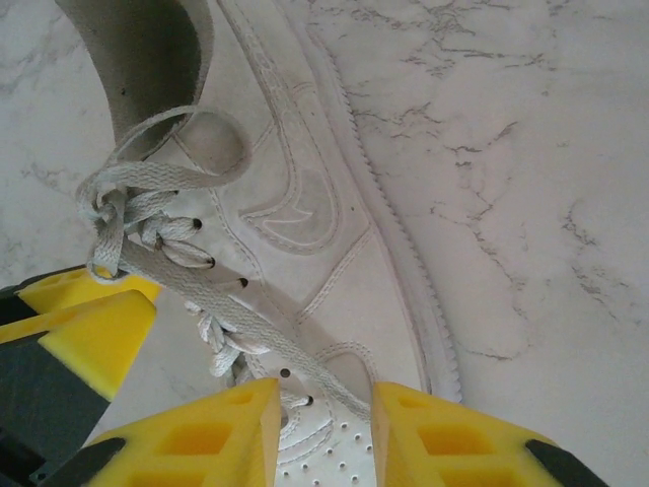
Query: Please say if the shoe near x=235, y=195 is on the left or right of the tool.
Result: left
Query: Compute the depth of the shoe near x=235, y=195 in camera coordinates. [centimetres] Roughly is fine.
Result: 14
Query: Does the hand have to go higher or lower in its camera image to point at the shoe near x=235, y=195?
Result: up
